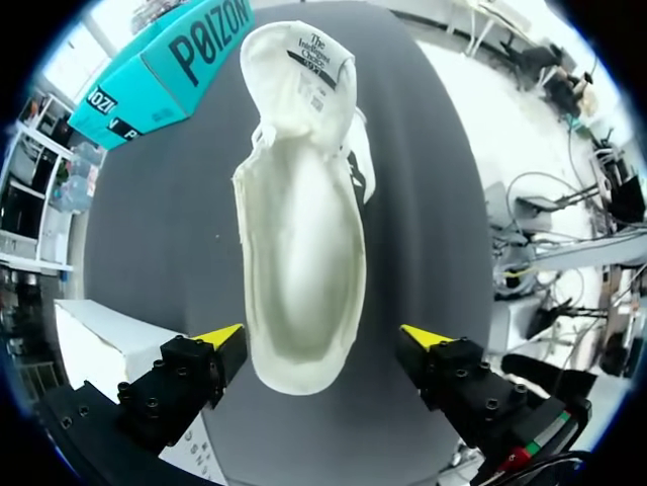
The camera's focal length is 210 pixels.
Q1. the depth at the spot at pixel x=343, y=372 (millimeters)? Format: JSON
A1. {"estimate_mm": 193}

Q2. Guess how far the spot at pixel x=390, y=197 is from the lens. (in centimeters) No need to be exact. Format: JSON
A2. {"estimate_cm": 22}

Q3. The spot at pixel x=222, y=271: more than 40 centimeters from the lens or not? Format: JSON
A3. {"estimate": false}

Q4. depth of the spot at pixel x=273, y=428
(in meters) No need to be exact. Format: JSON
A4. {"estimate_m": 0.18}

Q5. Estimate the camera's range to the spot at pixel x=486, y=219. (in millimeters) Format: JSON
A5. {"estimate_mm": 212}

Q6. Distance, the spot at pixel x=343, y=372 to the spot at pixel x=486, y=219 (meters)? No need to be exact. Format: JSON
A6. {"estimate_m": 0.25}

